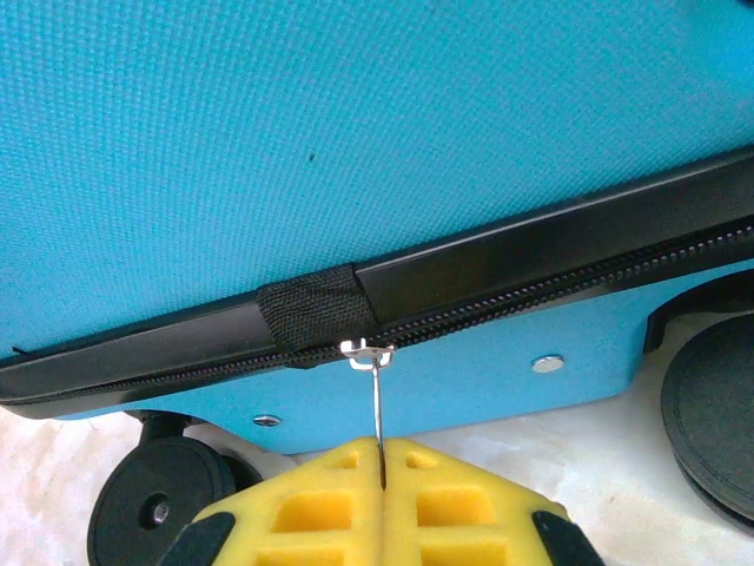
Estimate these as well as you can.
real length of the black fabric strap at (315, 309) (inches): 0.9
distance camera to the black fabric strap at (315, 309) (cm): 9.4
